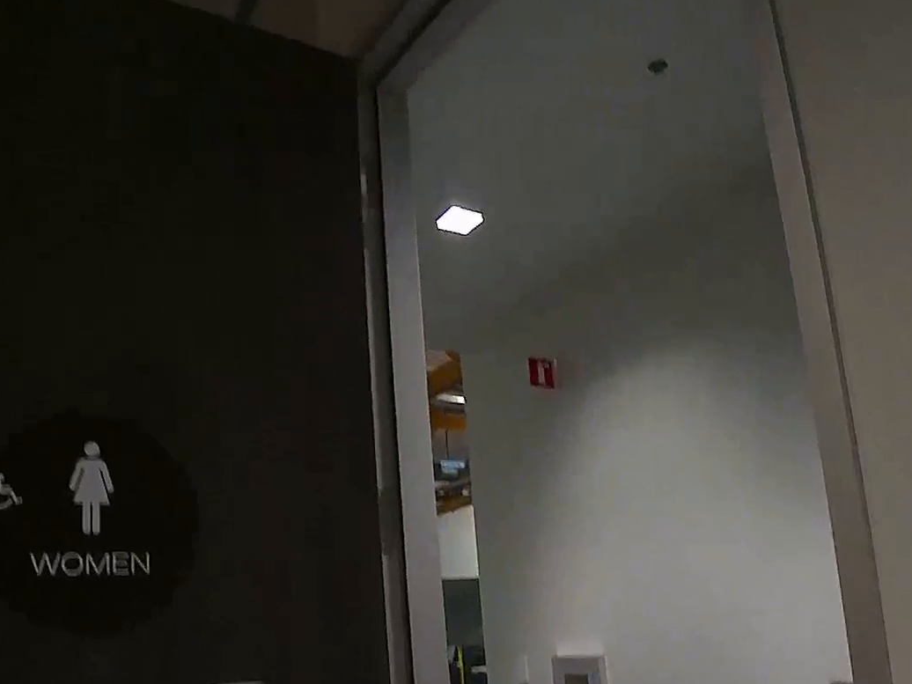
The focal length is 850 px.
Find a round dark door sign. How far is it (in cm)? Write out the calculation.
Position in the image: (86, 512)
Endpoints: (69, 629), (95, 417)
Size in pixels = √((95 - 69)² + (629 - 417)²) = 214 px
Real size ≈ 29.6 cm
Depth = focal length × real size / size in pixels = 850 × 29.6 / 214 = 117.6 cm
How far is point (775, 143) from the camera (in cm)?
81.8
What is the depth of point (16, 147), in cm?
116.4
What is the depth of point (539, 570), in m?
3.78
